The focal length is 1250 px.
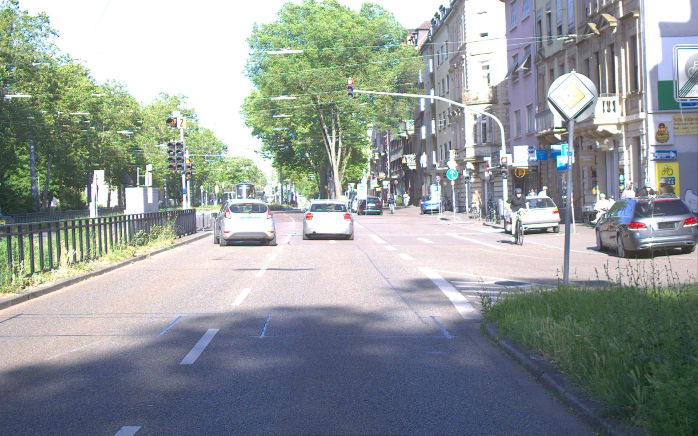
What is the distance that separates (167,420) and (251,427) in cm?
61

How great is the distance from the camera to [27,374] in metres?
10.5

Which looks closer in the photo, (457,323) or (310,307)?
(457,323)

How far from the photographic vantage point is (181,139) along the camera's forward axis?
45.9m

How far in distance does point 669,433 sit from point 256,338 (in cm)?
717

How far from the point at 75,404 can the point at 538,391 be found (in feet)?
11.6

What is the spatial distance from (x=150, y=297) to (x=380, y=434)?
10744 mm

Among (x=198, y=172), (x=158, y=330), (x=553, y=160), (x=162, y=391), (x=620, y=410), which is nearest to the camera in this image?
(x=620, y=410)

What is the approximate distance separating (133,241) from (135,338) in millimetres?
16880

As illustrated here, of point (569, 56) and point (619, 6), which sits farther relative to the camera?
point (569, 56)

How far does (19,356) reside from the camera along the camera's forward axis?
1154 cm

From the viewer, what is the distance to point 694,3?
43321 millimetres

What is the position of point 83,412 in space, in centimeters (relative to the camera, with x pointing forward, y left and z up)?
(858, 181, -136)

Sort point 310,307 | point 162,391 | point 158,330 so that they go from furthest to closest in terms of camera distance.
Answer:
point 310,307 > point 158,330 > point 162,391

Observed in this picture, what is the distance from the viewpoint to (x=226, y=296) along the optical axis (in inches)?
721

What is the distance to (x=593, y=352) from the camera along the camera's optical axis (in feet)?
31.5

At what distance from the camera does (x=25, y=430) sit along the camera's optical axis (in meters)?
7.91

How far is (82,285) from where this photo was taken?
20.4 metres

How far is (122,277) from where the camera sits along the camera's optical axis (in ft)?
75.2

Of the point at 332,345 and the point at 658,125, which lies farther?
the point at 658,125

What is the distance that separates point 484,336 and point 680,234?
17.8 m

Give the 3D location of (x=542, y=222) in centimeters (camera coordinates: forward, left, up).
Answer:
(4560, -719, -34)

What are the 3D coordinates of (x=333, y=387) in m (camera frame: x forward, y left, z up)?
(9.82, 0.10, -1.36)
